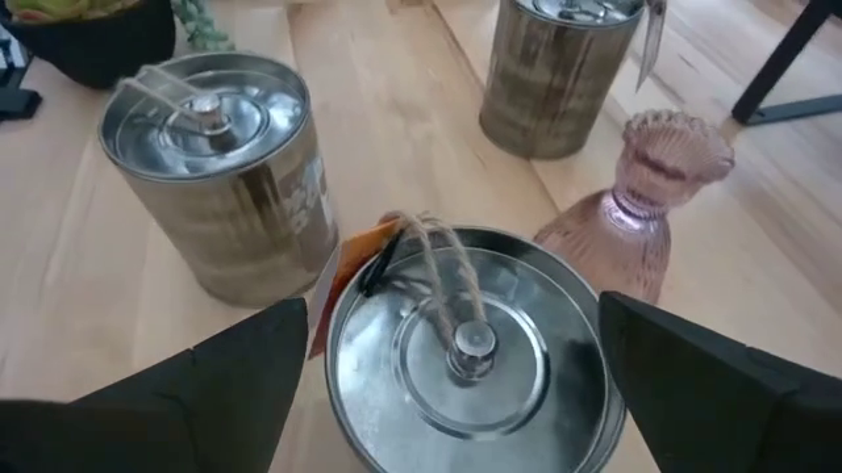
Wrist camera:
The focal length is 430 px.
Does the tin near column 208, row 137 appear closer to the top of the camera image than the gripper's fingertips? Yes.
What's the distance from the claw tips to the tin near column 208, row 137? The fingertips are 11.4 centimetres from the tin near column 208, row 137.
